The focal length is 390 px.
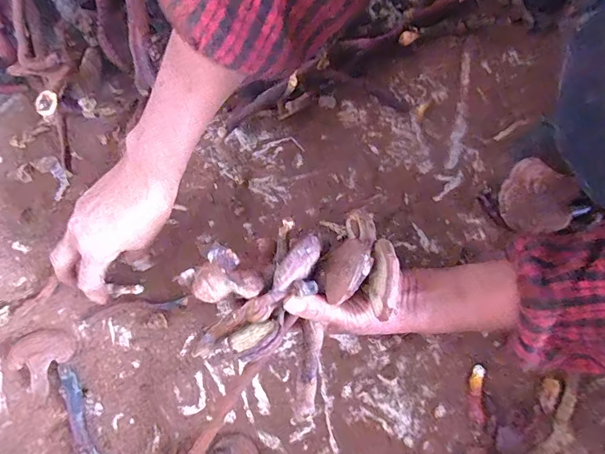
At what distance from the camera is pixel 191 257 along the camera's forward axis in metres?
0.41

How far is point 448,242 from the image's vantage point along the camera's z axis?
1.371ft

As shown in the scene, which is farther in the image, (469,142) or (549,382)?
(469,142)

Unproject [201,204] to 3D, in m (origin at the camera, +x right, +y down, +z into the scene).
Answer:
(-0.110, -0.025, 0.424)

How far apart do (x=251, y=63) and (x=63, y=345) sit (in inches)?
12.36

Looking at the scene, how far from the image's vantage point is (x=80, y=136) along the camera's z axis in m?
0.44

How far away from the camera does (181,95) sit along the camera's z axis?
0.885 ft

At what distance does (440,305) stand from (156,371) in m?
0.27

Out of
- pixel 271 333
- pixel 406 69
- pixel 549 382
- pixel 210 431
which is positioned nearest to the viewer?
pixel 271 333

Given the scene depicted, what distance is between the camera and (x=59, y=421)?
0.36 m

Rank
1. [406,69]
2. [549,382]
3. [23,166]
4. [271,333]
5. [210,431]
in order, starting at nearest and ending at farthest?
[271,333] → [210,431] → [549,382] → [23,166] → [406,69]

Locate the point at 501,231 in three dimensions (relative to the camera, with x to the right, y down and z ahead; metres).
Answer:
(0.215, 0.005, 0.420)

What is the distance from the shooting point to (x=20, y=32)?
0.39 metres

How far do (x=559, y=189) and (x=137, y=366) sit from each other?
0.45 meters

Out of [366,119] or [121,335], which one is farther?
[366,119]

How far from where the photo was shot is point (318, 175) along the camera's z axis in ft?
1.43

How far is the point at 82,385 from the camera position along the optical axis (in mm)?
364

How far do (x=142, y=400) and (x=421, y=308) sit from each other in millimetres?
271

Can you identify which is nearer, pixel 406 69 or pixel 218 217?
pixel 218 217

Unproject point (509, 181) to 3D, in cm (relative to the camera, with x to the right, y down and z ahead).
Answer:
(21.4, -4.7, 40.1)

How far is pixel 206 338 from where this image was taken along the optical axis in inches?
11.79

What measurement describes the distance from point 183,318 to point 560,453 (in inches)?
14.73

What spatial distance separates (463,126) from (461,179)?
70 mm
